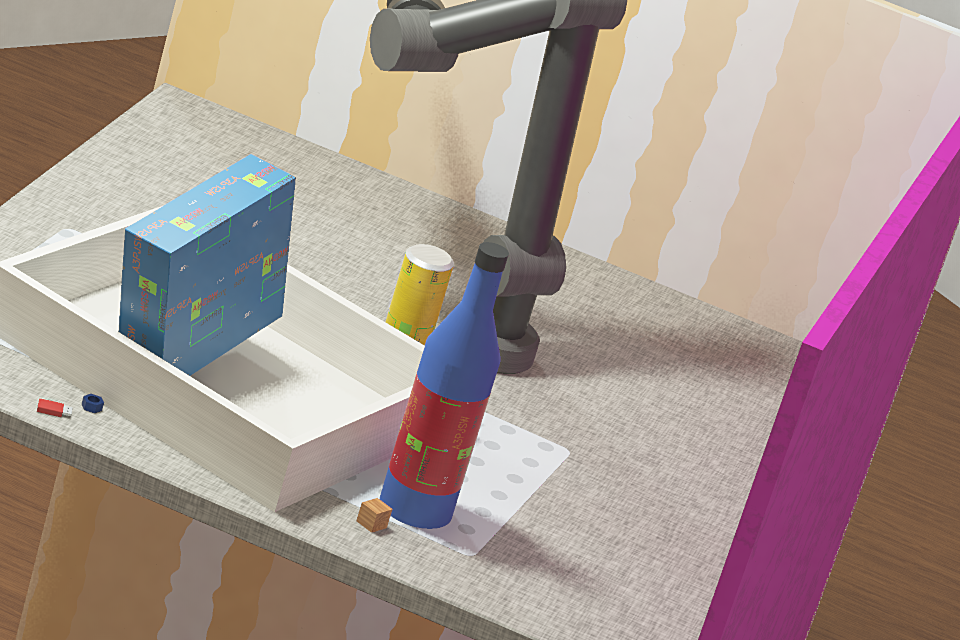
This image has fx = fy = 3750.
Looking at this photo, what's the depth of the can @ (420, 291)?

roughly 3.98 metres

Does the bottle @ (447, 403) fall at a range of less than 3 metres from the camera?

no

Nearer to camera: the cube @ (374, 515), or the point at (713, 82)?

the cube @ (374, 515)

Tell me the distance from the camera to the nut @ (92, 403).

roughly 3.77 metres

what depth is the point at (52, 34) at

roughly 6.75 metres

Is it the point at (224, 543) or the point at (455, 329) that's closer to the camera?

the point at (455, 329)

